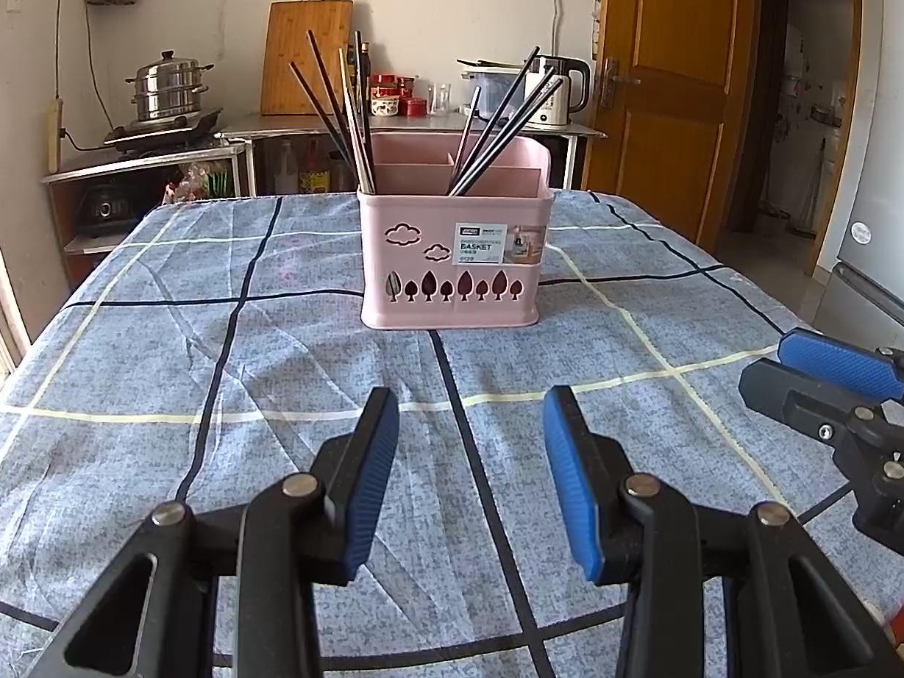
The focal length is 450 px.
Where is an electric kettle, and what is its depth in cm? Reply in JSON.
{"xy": [554, 116], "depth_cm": 133.2}
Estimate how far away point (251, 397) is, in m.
0.264
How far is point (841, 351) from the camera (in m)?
0.132
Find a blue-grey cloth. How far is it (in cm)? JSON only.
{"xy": [223, 315], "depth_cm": 34.3}
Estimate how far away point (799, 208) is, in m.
3.149
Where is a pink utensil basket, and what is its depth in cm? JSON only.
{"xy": [443, 262], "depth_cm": 34.2}
